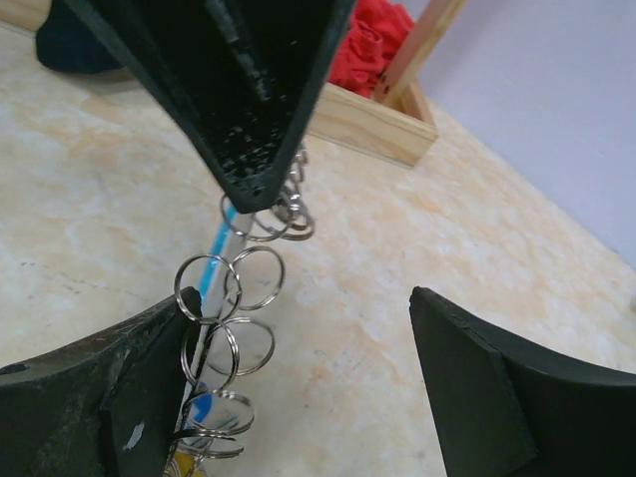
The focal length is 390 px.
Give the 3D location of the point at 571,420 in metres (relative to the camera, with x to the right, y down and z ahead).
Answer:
(0.038, 0.028, 0.058)

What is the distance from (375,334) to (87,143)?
251mm

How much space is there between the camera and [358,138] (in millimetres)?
416

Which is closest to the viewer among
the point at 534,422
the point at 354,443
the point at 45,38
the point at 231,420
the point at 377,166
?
the point at 534,422

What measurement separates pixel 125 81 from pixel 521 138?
1.720 feet

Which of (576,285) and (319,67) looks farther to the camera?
(576,285)

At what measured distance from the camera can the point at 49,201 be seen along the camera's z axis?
0.787 feet

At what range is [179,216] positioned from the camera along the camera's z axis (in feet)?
0.905

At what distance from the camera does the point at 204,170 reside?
1.025ft

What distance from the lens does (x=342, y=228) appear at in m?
0.343

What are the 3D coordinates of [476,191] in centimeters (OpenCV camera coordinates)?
(20.2, -6.0, 49.7)

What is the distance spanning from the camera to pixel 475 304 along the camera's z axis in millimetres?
359

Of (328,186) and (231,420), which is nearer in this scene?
(231,420)

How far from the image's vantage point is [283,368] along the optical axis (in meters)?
0.241

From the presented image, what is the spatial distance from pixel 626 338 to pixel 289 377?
1.383 feet

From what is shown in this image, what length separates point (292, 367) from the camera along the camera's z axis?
0.799ft

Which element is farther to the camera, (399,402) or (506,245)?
(506,245)

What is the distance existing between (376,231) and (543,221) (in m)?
0.307

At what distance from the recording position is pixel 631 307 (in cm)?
48.9

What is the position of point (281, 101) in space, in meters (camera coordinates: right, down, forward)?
(-0.009, -0.032, 0.091)

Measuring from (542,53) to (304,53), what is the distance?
0.567 meters

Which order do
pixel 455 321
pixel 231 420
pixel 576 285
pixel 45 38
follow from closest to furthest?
1. pixel 455 321
2. pixel 231 420
3. pixel 45 38
4. pixel 576 285

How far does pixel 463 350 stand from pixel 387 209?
29.9cm
